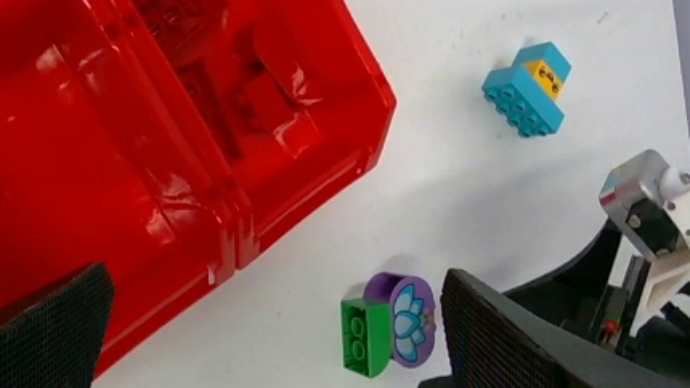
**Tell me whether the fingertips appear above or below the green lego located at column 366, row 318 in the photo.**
above

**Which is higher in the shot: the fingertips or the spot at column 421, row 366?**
the fingertips

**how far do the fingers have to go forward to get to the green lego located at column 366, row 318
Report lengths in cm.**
about 12.6 centimeters

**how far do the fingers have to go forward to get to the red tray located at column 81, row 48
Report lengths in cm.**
about 17.6 centimeters

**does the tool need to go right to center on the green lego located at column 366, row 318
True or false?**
true

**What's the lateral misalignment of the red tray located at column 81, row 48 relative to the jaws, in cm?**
10.5 centimeters left

